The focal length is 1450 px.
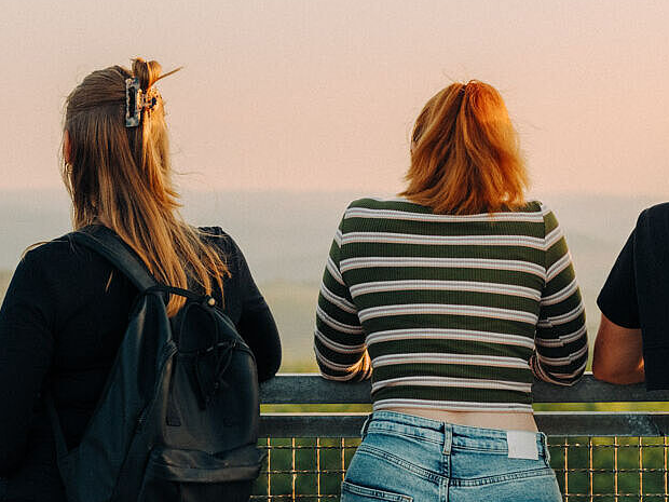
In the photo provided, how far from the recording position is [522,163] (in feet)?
10.9

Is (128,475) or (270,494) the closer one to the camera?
(128,475)

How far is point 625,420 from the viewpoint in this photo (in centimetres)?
371

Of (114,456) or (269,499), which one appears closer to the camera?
(114,456)

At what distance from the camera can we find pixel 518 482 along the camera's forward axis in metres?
3.15

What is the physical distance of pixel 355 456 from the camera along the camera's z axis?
3.23m

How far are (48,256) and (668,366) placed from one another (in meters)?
1.36

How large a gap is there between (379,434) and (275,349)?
46cm

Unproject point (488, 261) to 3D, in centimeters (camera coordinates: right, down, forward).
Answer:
(34, 2, 322)

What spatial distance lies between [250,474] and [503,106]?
1.01 meters

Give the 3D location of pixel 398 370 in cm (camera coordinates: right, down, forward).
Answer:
(14, 27, 323)

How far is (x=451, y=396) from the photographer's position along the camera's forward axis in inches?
125

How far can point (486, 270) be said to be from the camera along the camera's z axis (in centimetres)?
322

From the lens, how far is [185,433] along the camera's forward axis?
3.16 m

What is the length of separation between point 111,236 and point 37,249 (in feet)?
0.54

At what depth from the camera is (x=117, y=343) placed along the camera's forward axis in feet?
10.4

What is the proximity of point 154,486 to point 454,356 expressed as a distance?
2.29 ft

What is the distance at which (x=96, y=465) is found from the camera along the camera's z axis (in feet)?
10.2

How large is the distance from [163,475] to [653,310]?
1117 millimetres

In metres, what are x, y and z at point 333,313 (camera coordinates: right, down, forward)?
(0.00, 0.15, 3.41)

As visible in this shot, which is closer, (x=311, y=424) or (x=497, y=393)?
(x=497, y=393)
